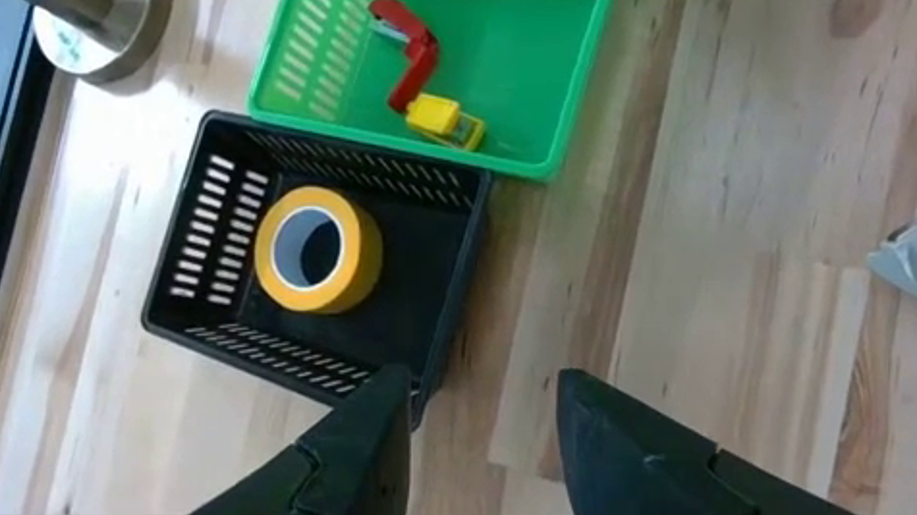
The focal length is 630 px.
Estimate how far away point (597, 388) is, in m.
0.094
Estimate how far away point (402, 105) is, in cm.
31.7
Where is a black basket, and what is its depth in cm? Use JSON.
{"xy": [315, 352], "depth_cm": 32.1}
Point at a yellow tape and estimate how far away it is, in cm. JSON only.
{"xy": [311, 207], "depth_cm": 30.8}
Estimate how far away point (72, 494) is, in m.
0.381
